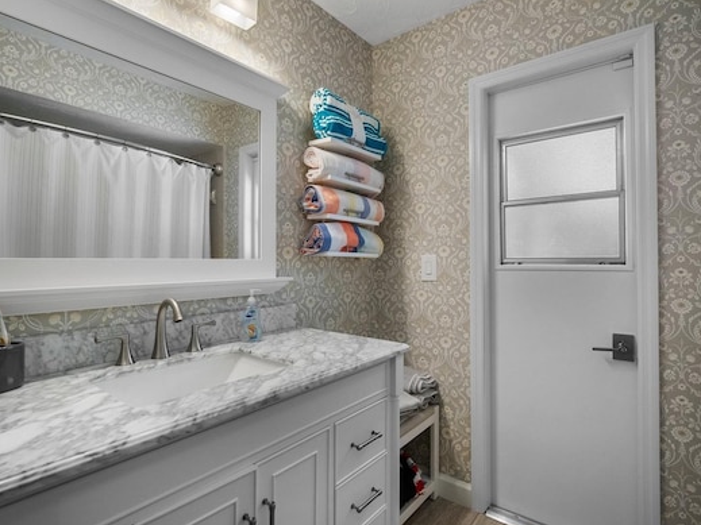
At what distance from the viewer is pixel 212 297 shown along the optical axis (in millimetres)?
1495

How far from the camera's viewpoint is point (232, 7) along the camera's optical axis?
1.48 m

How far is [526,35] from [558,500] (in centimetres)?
217

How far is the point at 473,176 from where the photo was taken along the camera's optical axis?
1854 mm

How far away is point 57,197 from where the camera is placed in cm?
114

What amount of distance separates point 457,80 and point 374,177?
658 millimetres

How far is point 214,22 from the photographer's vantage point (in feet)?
5.06

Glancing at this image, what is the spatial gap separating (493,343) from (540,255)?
0.50 m

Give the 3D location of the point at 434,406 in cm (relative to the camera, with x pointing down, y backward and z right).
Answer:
(77, -197, 45)

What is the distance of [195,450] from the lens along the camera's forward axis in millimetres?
840

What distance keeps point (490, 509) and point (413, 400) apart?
0.71 metres

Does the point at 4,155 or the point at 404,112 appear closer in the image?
the point at 4,155

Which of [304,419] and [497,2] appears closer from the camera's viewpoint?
[304,419]

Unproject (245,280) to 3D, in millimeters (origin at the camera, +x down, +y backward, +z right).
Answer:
(72, -1548, -423)

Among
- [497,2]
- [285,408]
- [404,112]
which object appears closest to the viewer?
[285,408]

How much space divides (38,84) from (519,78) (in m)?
1.84

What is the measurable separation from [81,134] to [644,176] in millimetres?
1988

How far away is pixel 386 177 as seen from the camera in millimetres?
2211

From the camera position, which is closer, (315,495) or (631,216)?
(315,495)

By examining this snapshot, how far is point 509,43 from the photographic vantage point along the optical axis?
177 cm

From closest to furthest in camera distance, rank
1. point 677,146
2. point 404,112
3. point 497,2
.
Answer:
point 677,146, point 497,2, point 404,112

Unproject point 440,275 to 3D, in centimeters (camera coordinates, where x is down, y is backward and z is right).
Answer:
(7, -200, 49)

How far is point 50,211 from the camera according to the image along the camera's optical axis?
3.71 feet
